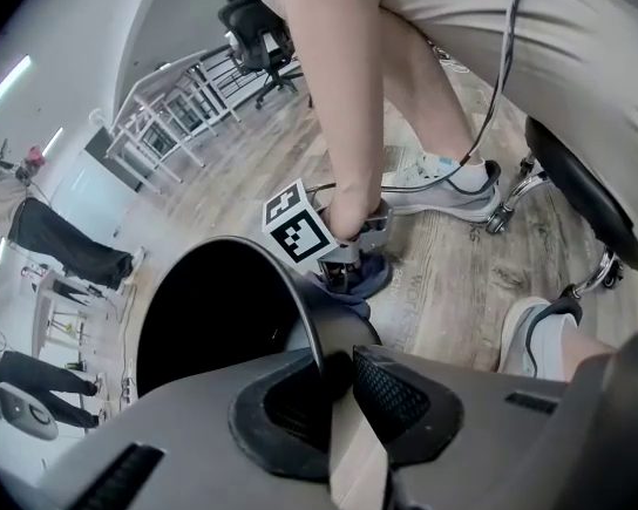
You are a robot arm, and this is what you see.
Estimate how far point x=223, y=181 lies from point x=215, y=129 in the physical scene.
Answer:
171.7 centimeters
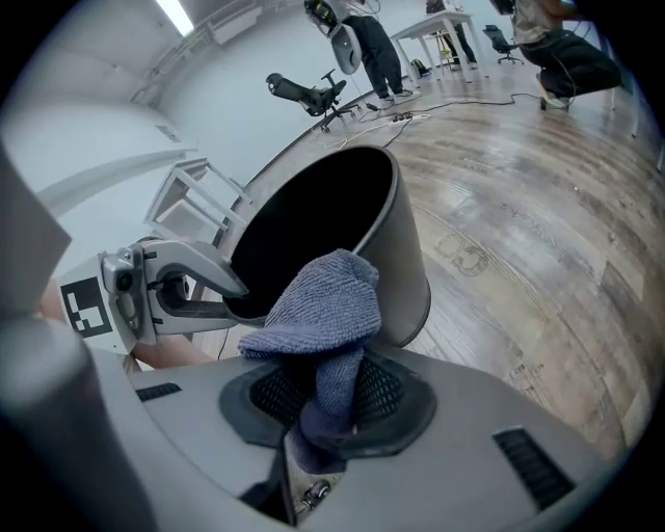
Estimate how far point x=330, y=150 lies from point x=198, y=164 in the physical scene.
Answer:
126.8 centimeters
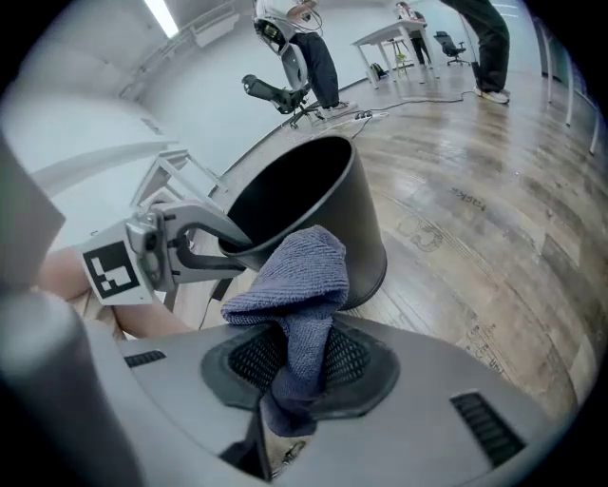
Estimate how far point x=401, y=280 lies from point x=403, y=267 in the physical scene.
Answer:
2.8 centimeters
